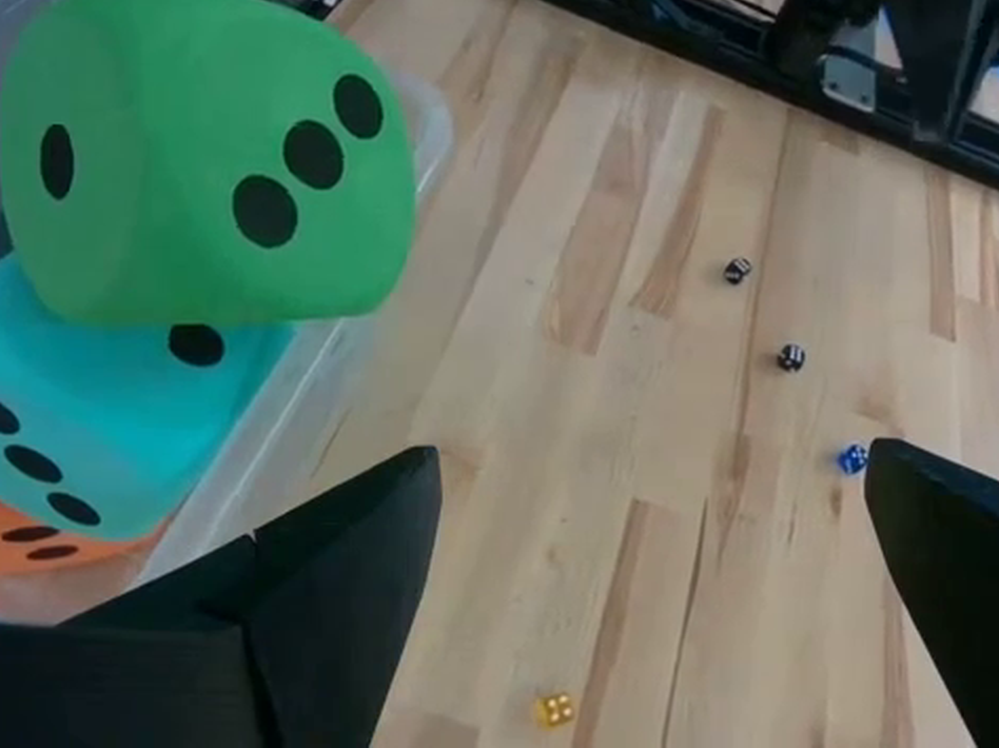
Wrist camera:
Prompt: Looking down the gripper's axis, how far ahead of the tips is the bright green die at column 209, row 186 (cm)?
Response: About 5.6 centimetres.

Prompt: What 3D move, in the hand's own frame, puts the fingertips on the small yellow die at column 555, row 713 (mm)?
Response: Left by 35 millimetres, down by 216 millimetres and forward by 153 millimetres.

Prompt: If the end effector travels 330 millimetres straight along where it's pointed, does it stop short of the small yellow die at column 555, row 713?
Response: Nope.

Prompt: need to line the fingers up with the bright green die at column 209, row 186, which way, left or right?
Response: Left.

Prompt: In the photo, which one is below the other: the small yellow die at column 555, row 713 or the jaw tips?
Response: The small yellow die at column 555, row 713.

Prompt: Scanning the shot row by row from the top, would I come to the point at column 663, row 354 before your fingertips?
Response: Yep.

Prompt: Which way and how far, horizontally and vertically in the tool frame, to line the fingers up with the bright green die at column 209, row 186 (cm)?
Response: Left by 9.6 centimetres and up by 4.0 centimetres.

